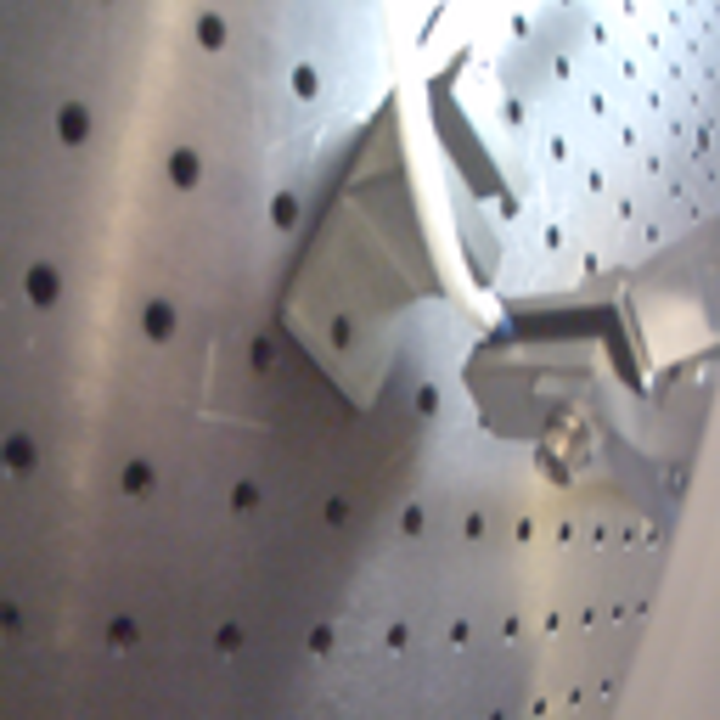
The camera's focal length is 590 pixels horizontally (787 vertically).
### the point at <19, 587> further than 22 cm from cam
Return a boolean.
false

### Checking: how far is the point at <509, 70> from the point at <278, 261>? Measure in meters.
0.093 m

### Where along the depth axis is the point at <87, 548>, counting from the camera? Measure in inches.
Around 4.0 in.

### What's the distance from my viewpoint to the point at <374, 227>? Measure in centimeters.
Close to 13.6 cm.

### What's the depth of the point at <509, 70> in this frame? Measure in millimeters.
The point at <509, 70> sits about 170 mm away.

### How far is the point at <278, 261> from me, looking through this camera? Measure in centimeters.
Approximately 12.6 cm.

